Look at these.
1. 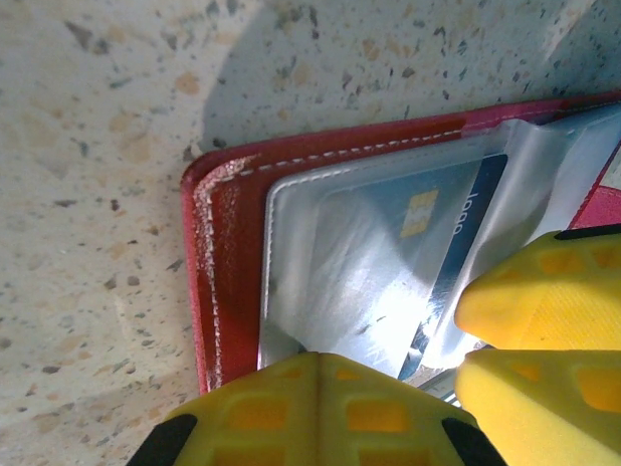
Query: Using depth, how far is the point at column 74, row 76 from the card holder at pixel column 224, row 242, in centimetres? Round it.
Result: 3 centimetres
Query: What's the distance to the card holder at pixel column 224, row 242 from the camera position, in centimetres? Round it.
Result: 6 centimetres
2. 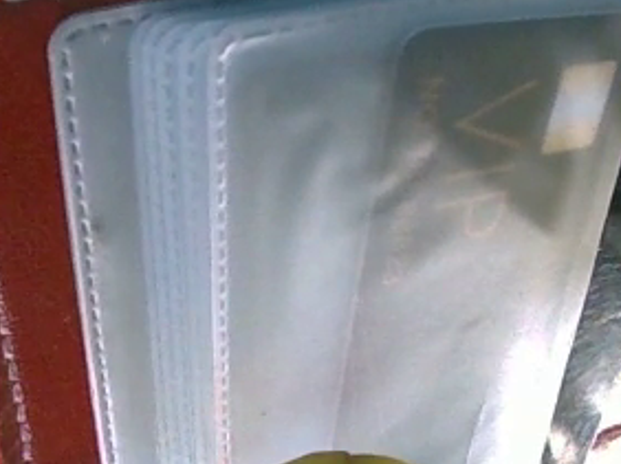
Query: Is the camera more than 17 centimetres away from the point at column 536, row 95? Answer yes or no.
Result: No
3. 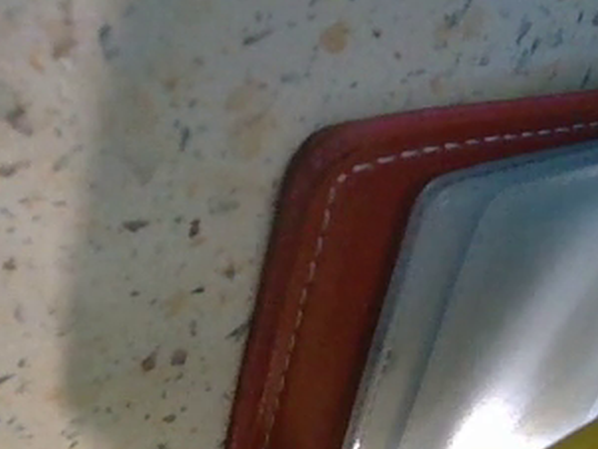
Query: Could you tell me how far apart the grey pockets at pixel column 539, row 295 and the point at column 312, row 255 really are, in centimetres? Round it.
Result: 4 centimetres
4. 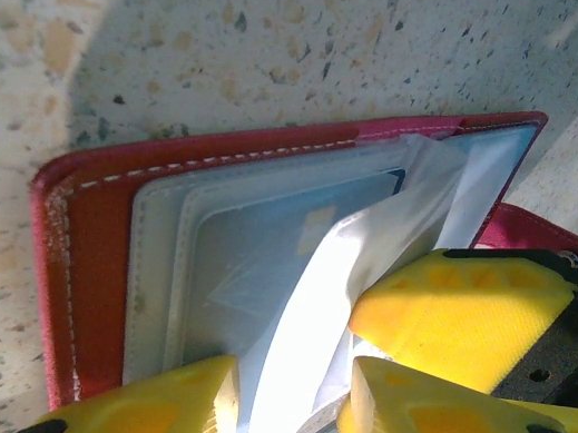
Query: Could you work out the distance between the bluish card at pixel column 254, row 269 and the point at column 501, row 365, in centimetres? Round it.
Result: 10 centimetres
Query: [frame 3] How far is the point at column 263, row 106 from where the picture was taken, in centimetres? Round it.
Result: 6 centimetres
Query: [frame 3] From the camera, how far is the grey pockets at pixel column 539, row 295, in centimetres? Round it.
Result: 10 centimetres
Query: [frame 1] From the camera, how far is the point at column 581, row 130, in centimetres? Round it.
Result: 10 centimetres
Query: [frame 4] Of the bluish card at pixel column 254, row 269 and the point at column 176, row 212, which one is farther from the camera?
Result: The bluish card at pixel column 254, row 269
